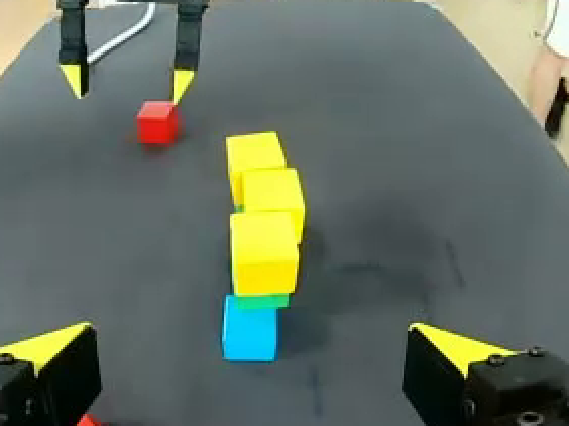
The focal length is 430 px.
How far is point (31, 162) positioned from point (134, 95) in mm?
138

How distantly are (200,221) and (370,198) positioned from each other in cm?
13.6

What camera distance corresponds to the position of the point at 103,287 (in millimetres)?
277

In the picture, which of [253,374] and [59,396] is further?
[253,374]

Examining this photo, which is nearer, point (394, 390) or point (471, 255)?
point (394, 390)

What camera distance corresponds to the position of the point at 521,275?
292mm

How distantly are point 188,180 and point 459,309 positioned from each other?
0.236 meters

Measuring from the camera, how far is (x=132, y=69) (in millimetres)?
475

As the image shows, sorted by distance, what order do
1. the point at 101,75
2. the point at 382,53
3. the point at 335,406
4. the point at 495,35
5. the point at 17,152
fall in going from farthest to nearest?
the point at 495,35, the point at 382,53, the point at 101,75, the point at 17,152, the point at 335,406

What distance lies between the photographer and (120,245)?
0.993 feet

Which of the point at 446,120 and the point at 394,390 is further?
the point at 446,120

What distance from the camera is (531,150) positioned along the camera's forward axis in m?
0.394

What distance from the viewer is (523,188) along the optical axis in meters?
0.356

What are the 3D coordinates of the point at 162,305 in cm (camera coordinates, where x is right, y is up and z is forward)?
(-8.0, -6.3, 27.1)

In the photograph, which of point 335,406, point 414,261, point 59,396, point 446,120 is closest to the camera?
point 59,396

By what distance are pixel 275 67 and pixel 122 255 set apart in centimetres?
29.4

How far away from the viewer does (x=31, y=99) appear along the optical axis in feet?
1.424

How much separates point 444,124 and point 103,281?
1.162 feet

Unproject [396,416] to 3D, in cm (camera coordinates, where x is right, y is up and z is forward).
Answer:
(6.6, -12.1, 22.5)

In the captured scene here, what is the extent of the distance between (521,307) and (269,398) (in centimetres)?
18.9

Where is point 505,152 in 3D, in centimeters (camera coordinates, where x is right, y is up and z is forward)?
(22.5, 5.8, 39.0)

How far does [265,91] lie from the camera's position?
1.461 feet

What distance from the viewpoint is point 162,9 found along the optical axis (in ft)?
1.991
